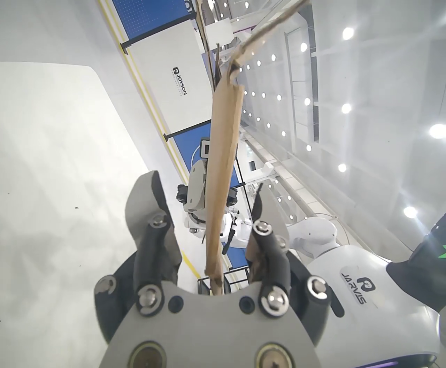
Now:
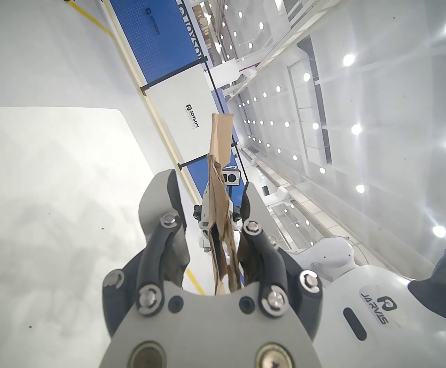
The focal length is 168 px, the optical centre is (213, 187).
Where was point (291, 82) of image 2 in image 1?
[287, 51]
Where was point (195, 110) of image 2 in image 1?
[183, 75]
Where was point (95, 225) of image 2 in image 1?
[67, 204]
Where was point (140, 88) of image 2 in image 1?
[120, 45]
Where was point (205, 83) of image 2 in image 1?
[194, 44]
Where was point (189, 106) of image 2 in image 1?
[176, 70]
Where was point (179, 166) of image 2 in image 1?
[165, 136]
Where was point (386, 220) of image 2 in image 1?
[362, 199]
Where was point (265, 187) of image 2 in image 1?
[252, 162]
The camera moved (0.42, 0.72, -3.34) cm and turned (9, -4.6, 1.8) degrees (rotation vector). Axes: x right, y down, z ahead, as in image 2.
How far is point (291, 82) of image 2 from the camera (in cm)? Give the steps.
In image 1: (287, 51)
Lens distortion: too large to triangulate
Depth ~ 505.6 cm
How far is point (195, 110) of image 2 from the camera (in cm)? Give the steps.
In image 1: (183, 75)
Lens distortion: small
Corrected for the turn = (183, 75) rotated by (-9, 4.6, -1.8) degrees = (196, 111)
Disparity in x = 196 - 195 = 1 px, too small to triangulate
Depth ~ 282.5 cm
